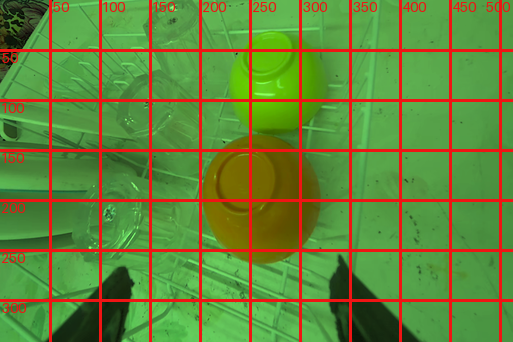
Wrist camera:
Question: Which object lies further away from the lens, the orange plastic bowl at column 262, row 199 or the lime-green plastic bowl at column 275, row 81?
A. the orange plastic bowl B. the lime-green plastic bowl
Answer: B.

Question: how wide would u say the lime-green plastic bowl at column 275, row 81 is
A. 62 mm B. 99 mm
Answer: B.

